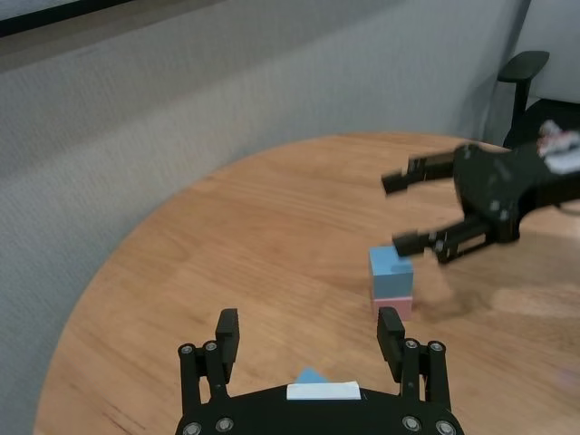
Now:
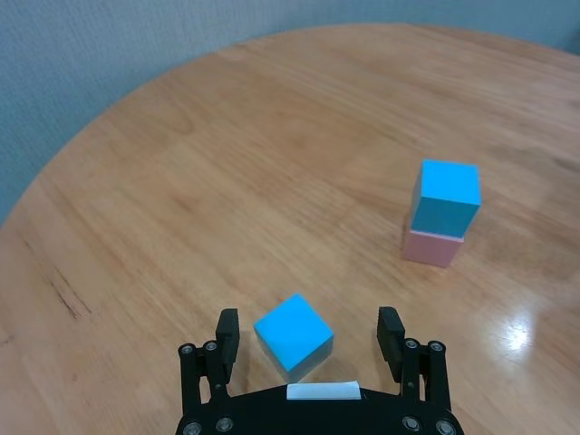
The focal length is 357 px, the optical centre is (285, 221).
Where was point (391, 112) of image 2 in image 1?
[339, 208]
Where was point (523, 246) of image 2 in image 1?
[457, 290]
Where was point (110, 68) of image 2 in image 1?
[108, 219]
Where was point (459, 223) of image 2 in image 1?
[406, 285]
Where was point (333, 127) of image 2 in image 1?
[299, 229]
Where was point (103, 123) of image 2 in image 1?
[112, 266]
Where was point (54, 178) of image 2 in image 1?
[82, 323]
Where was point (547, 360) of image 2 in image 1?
[494, 370]
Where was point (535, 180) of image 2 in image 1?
hidden
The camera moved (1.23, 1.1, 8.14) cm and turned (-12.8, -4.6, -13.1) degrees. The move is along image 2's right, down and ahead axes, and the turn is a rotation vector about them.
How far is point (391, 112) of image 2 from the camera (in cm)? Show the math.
In image 1: (339, 208)
Lens distortion: small
Corrected for the turn = (339, 208) rotated by (12.8, 4.6, 13.1) degrees = (382, 143)
Shift in y = 143 − 112 = 31 px
Pixels from centre = 143 − 221 = -78 px
Depth = (focal length × move down − pixels from centre × move ahead) ÷ shift = (357 × 1.1 − (-78) × 8.14) ÷ 31 = (392.7 − (-634.92)) ÷ 31 = 1027.62 ÷ 31 = 33.1 cm
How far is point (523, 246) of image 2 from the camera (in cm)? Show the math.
In image 1: (457, 290)
Lens distortion: small
Corrected for the turn = (457, 290) rotated by (12.8, 4.6, 13.1) degrees = (476, 252)
Shift in x = 476 − 523 = -47 px
Pixels from centre = 476 − 285 = 191 px
Depth = (focal length × move right − pixels from centre × move ahead) ÷ shift = (357 × 1.23 − 191 × 8.14) ÷ (-47) = (439.11 − 1554.74) ÷ (-47) = -1115.63 ÷ (-47) = 23.7 cm
